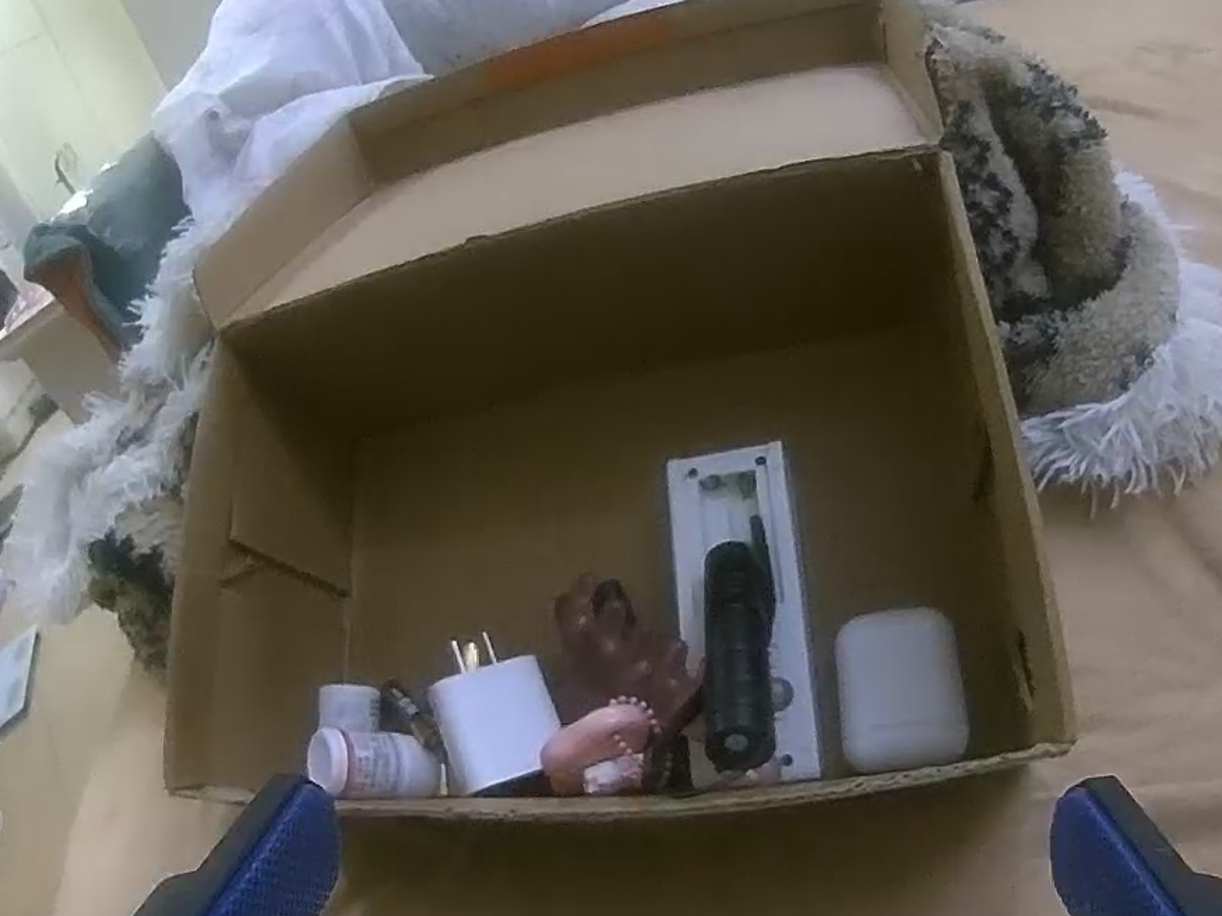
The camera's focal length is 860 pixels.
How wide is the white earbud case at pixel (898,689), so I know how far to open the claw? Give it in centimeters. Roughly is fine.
4
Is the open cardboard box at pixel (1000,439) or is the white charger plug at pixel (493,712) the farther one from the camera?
white charger plug
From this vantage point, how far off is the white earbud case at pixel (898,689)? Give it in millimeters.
278
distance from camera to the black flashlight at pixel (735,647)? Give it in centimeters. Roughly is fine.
26
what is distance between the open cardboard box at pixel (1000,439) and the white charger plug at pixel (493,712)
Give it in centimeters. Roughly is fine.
19
